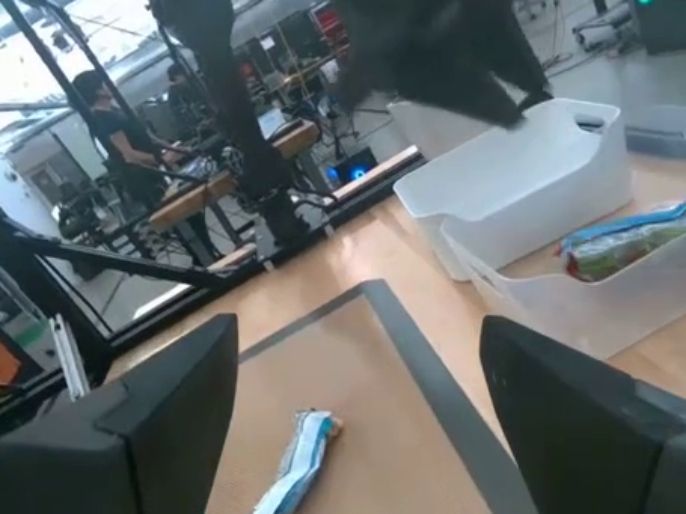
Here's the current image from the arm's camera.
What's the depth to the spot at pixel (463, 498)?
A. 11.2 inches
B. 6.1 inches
A
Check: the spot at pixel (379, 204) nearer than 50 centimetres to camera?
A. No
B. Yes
A
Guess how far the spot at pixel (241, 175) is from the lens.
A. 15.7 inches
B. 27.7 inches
B
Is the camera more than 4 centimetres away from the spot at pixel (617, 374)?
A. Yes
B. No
A
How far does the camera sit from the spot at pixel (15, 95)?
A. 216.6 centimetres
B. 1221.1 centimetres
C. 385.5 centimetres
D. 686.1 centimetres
C
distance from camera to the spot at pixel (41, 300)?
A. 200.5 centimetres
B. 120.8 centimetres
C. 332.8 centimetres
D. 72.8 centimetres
D
